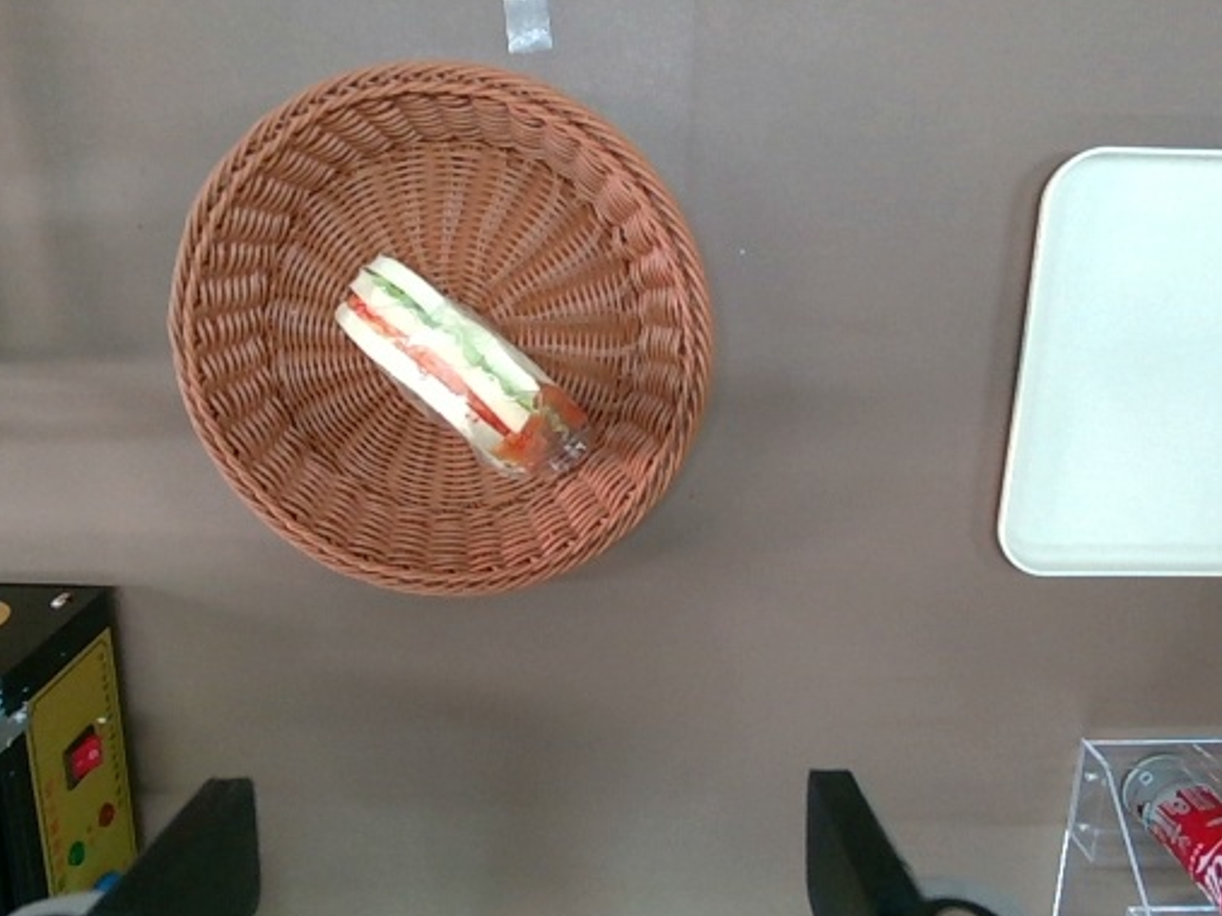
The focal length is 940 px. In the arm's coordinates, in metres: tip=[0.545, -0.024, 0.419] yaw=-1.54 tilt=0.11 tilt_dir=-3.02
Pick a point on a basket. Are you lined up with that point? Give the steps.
Basket: pixel (254, 456)
Where the gripper would land: (562, 344)
Error right in the image ≈ -0.179 m
Error up in the image ≈ -0.058 m
Image right, in the arm's axes = (cos(yaw), sin(yaw)) = (cos(-1.54), sin(-1.54)) = (0.031, -1.000)
Image up, in the arm's axes = (-sin(yaw), cos(yaw)) = (1.000, 0.031)
Move = error right × image right + error up × image up = -0.179 × (0.031, -1.000) + (-0.058) × (1.000, 0.031) = (-0.064, 0.177) m
Goal = tip + move = (0.545, -0.024) + (-0.064, 0.177) = (0.481, 0.153) m
Distance to move = √((-0.064)² + 0.177²) = 0.188 m
Lined up (within 0.02 m)? 0.188 ≥ 0.02, so no
